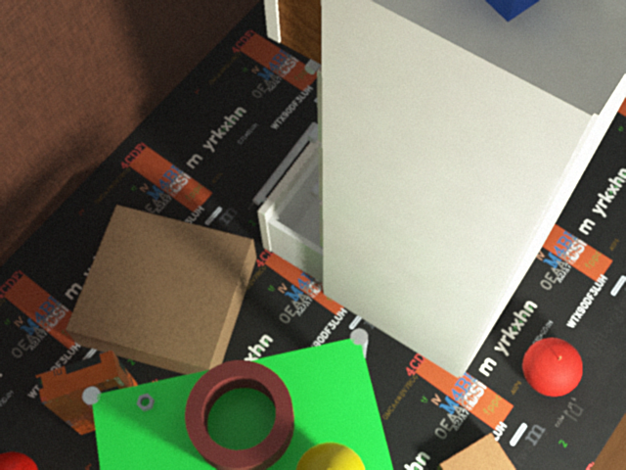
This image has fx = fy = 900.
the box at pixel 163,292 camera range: 120.0 centimetres
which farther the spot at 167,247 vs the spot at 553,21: The spot at 167,247
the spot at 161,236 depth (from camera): 123.4 centimetres
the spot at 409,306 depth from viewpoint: 110.5 centimetres
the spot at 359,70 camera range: 72.9 centimetres
